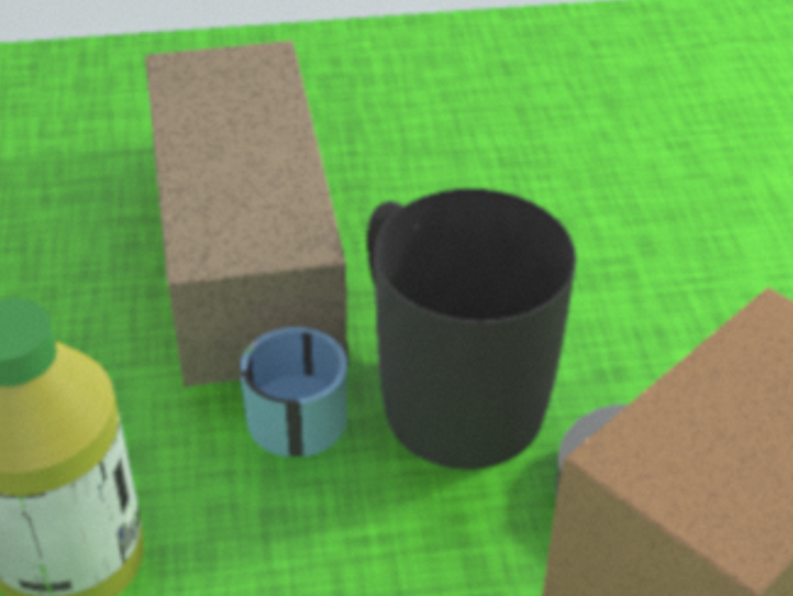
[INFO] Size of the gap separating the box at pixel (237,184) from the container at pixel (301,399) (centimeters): 0.4
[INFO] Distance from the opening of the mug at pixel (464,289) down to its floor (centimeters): 8.9
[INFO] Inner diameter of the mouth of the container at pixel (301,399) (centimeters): 4.0
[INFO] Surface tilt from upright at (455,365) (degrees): 1
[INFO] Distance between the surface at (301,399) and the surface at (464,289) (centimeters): 9.6
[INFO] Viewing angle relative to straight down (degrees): 46
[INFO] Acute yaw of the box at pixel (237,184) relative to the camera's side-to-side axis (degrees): 79
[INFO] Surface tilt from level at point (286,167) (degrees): 0
